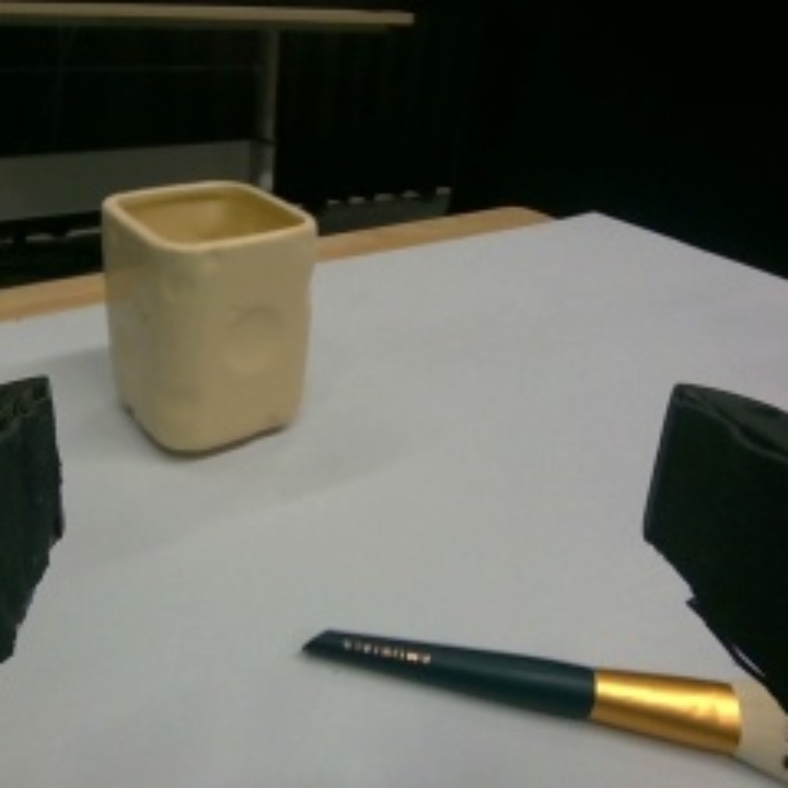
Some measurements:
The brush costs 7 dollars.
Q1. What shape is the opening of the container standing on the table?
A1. It is a square with rounded corners.

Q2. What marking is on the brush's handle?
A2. Small gold-coloured lettering

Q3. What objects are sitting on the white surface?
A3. A cream cup and a brush

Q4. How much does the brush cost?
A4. 7 dollars

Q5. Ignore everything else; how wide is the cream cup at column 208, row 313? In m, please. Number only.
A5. 0.098

